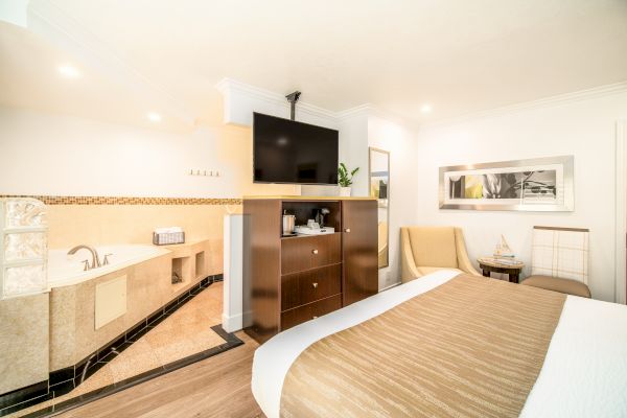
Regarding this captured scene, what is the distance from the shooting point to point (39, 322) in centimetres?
178

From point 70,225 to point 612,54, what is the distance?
589 cm

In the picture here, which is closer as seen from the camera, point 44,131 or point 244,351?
point 244,351

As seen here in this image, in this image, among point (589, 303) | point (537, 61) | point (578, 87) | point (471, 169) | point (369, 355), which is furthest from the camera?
point (471, 169)

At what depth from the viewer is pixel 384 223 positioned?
3656mm

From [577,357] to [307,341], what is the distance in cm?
113

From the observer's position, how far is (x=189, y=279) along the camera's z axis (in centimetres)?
370

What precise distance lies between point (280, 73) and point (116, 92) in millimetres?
1635

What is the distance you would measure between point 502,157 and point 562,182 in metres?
0.70

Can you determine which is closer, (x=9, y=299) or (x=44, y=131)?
(x=9, y=299)

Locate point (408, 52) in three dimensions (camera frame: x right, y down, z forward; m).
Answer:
(0.80, -1.33, 2.19)

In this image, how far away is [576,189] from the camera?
2988mm

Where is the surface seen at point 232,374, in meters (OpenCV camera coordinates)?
(-0.63, 1.29, 2.00)

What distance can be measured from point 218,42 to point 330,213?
6.03 feet

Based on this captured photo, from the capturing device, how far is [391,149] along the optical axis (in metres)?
3.75

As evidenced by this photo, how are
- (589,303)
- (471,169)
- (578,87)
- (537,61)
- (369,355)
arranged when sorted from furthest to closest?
(471,169) → (578,87) → (537,61) → (589,303) → (369,355)

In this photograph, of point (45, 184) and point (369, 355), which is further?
point (45, 184)

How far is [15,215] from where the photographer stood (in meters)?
1.69

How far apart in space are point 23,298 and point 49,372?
58cm

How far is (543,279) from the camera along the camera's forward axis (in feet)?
9.27

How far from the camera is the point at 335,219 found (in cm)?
275

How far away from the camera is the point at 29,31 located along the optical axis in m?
1.63

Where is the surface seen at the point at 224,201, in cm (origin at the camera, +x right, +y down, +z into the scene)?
(-158, -14, 456)
